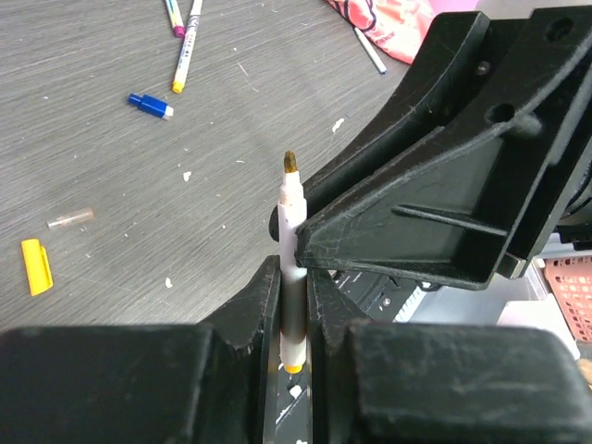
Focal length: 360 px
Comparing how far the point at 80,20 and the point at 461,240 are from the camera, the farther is the point at 80,20.
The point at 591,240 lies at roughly 232 millimetres from the camera.
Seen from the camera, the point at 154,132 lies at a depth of 349 millimetres.
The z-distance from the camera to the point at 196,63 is 389 millimetres.
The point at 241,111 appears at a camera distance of 413 millimetres.
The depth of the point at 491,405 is 30 millimetres.
